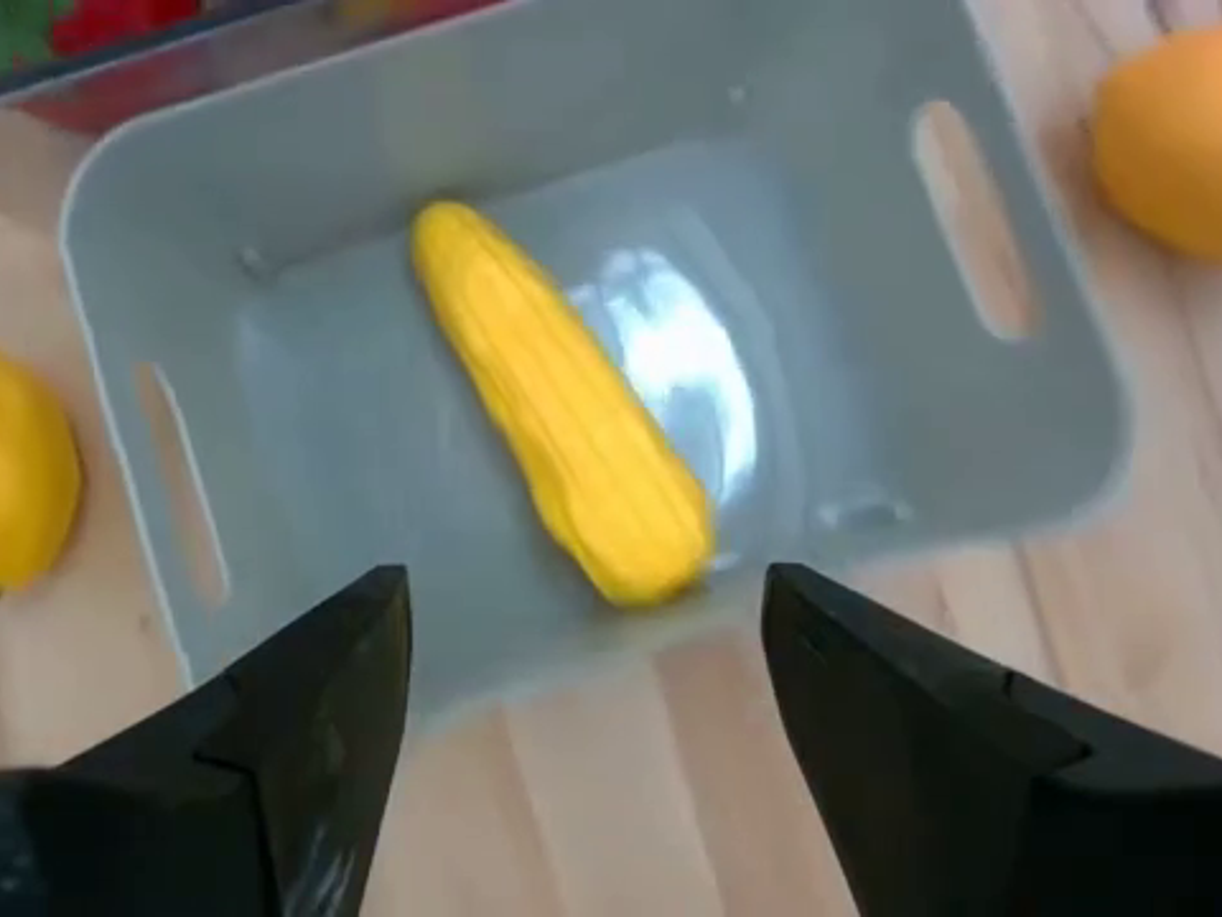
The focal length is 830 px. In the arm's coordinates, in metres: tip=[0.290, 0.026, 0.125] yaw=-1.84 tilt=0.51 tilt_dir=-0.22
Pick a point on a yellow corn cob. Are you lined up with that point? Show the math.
Yellow corn cob: at (622, 505)
Where the gripper would land: (558, 601)
Offset right in the image ~ 0.014 m
Offset up in the image ~ 0.024 m
Image right, in the arm's axes = (cos(yaw), sin(yaw)) = (cos(-1.84), sin(-1.84)) = (-0.266, -0.964)
Image up, in the arm's axes = (-sin(yaw), cos(yaw)) = (0.964, -0.266)
Move = offset right * image right + offset up * image up = 0.014 * (-0.266, -0.964) + 0.024 * (0.964, -0.266) = (0.019, -0.020) m
Goal = tip + move = (0.290, 0.026) + (0.019, -0.020) = (0.309, 0.006) m
Distance to move = sqrt(0.019**2 + (-0.020)**2) = 0.028 m
Lined up (within 0.02 m)? 0.028 >= 0.02, so no
